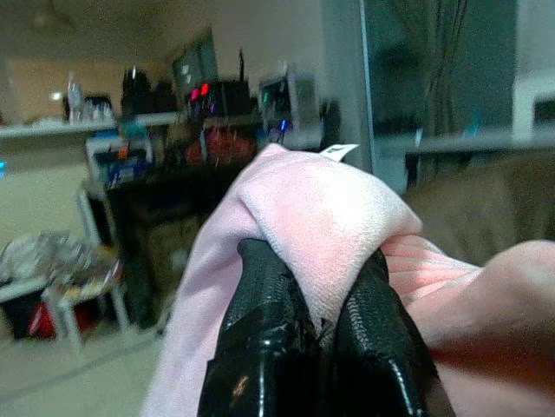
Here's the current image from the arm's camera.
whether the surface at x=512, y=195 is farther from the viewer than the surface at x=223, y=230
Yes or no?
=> yes
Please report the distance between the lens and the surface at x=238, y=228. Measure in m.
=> 0.101
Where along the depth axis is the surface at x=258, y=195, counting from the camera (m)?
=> 0.094
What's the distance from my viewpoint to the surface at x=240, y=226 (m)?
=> 0.100
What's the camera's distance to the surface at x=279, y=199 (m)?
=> 0.088
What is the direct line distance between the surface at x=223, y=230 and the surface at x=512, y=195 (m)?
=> 0.659
